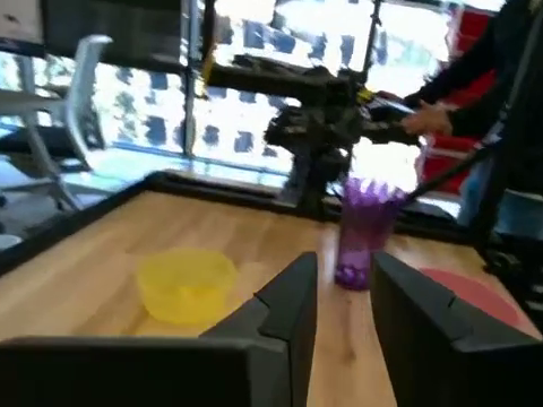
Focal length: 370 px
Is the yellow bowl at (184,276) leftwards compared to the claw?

Yes.

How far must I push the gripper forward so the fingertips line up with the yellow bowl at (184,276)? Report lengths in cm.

31.7 centimetres.

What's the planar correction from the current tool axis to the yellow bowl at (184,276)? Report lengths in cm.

17.3 centimetres left, then 18.9 centimetres down.

